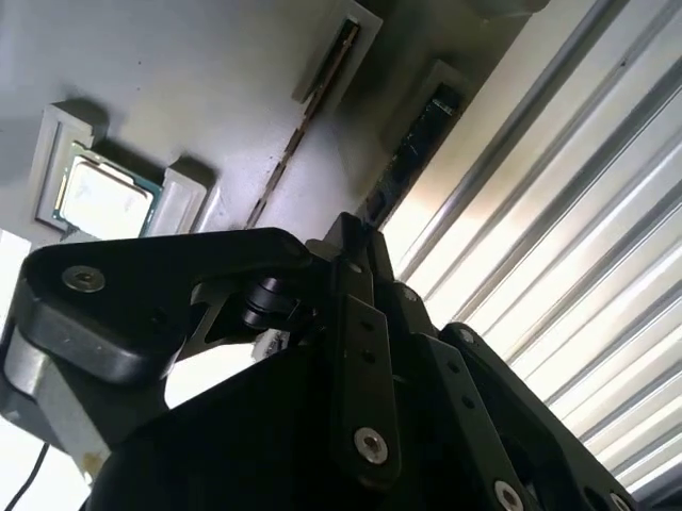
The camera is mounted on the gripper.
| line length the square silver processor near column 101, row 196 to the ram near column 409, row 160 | 12.3 cm |
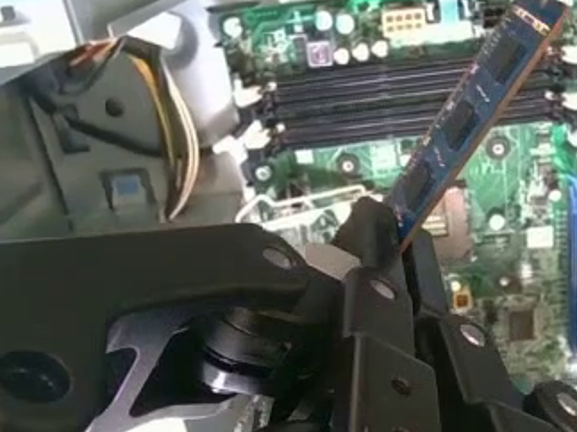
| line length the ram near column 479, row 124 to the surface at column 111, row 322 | 8.3 cm |
